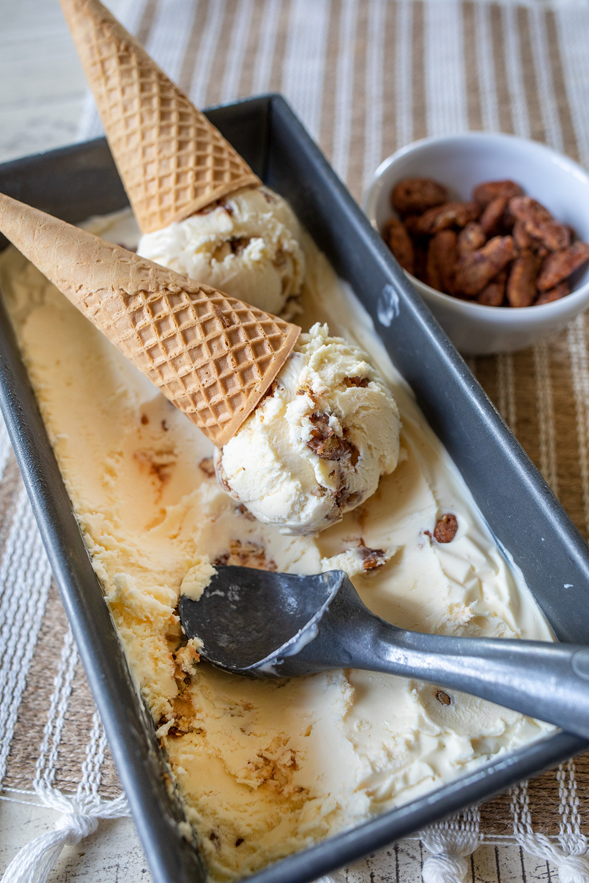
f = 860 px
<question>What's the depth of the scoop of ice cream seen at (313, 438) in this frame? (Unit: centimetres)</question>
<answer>about 25.9 centimetres</answer>
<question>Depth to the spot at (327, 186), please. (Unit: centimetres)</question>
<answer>about 31.3 centimetres</answer>
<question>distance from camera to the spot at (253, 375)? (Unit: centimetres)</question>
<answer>about 26.6 centimetres</answer>
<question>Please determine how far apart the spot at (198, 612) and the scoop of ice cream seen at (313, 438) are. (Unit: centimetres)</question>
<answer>about 6.5 centimetres</answer>
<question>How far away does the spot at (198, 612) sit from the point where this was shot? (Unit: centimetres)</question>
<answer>about 26.5 centimetres</answer>
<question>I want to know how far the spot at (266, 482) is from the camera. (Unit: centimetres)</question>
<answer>about 26.2 centimetres</answer>
